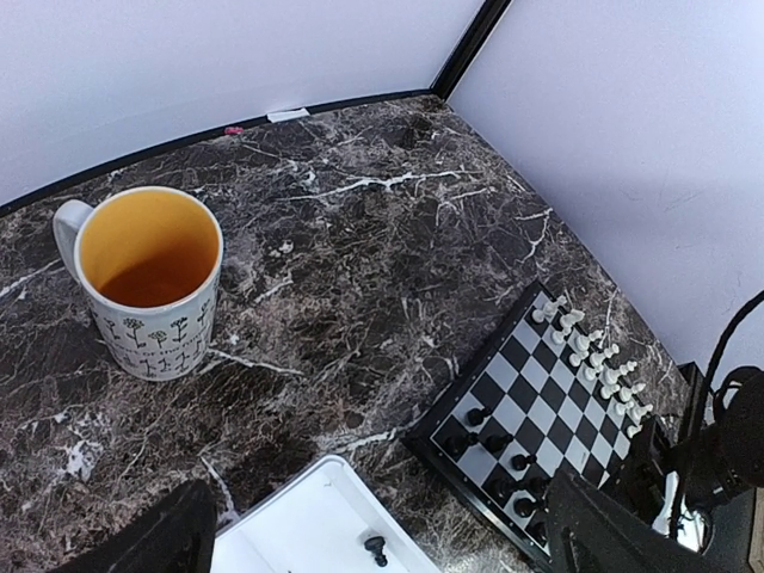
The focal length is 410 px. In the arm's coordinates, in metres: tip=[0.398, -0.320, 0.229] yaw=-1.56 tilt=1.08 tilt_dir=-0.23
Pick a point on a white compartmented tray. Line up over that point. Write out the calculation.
White compartmented tray: at (312, 528)
Spot straight below the gripper: (264, 523)
Error right in the image ~ 0.036 m
Error up in the image ~ -0.001 m
Image right, in the arm's axes = (cos(yaw), sin(yaw)) = (cos(-1.56), sin(-1.56)) = (0.011, -1.000)
Image up, in the arm's axes = (-sin(yaw), cos(yaw)) = (1.000, 0.011)
Move = error right * image right + error up * image up = 0.036 * (0.011, -1.000) + (-0.001) * (1.000, 0.011) = (-0.001, -0.036) m
Target = tip + move = (0.398, -0.320) + (-0.001, -0.036) = (0.397, -0.356) m
Length of the move = sqrt((-0.001)**2 + (-0.036)**2) = 0.036 m
Lined up before the move (within 0.02 m)? 0.036 >= 0.02, so no
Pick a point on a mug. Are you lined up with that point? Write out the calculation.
Mug: at (145, 251)
Spot straight below the gripper: (264, 523)
Error right in the image ~ -0.113 m
Error up in the image ~ 0.159 m
Image right, in the arm's axes = (cos(yaw), sin(yaw)) = (cos(-1.56), sin(-1.56)) = (0.011, -1.000)
Image up, in the arm's axes = (-sin(yaw), cos(yaw)) = (1.000, 0.011)
Move = error right * image right + error up * image up = -0.113 * (0.011, -1.000) + 0.159 * (1.000, 0.011) = (0.158, 0.115) m
Target = tip + move = (0.398, -0.320) + (0.158, 0.115) = (0.556, -0.205) m
Length of the move = sqrt(0.158**2 + 0.115**2) = 0.195 m
Lined up (within 0.02 m)? 0.195 >= 0.02, so no
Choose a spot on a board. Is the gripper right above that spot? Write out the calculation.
Board: at (540, 399)
Spot straight below the gripper: (264, 523)
Error right in the image ~ 0.263 m
Error up in the image ~ 0.118 m
Image right, in the arm's axes = (cos(yaw), sin(yaw)) = (cos(-1.56), sin(-1.56)) = (0.011, -1.000)
Image up, in the arm's axes = (-sin(yaw), cos(yaw)) = (1.000, 0.011)
Move = error right * image right + error up * image up = 0.263 * (0.011, -1.000) + 0.118 * (1.000, 0.011) = (0.121, -0.262) m
Target = tip + move = (0.398, -0.320) + (0.121, -0.262) = (0.519, -0.582) m
Length of the move = sqrt(0.121**2 + (-0.262)**2) = 0.289 m
Lined up (within 0.02 m)? 0.289 >= 0.02, so no
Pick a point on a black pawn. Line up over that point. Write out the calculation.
Black pawn: at (521, 462)
Spot straight below the gripper: (264, 523)
Error right in the image ~ 0.222 m
Error up in the image ~ 0.052 m
Image right, in the arm's axes = (cos(yaw), sin(yaw)) = (cos(-1.56), sin(-1.56)) = (0.011, -1.000)
Image up, in the arm's axes = (-sin(yaw), cos(yaw)) = (1.000, 0.011)
Move = error right * image right + error up * image up = 0.222 * (0.011, -1.000) + 0.052 * (1.000, 0.011) = (0.054, -0.221) m
Target = tip + move = (0.398, -0.320) + (0.054, -0.221) = (0.452, -0.541) m
Length of the move = sqrt(0.054**2 + (-0.221)**2) = 0.228 m
Lined up before the move (within 0.02 m)? 0.228 >= 0.02, so no
